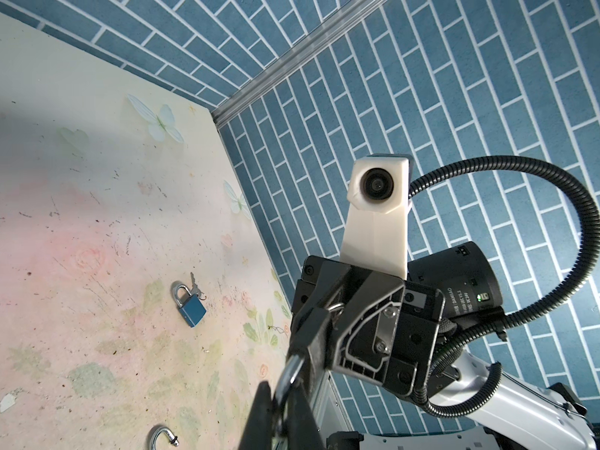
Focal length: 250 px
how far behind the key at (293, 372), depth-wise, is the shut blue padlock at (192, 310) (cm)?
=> 28.8 centimetres
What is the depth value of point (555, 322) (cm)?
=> 59.3 centimetres
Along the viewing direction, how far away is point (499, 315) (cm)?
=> 19.8 centimetres
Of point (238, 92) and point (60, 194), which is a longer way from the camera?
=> Point (238, 92)
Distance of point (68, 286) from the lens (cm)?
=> 25.0 centimetres
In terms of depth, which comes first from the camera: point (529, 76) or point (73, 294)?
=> Point (73, 294)
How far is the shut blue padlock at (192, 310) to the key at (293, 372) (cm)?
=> 34.1 centimetres
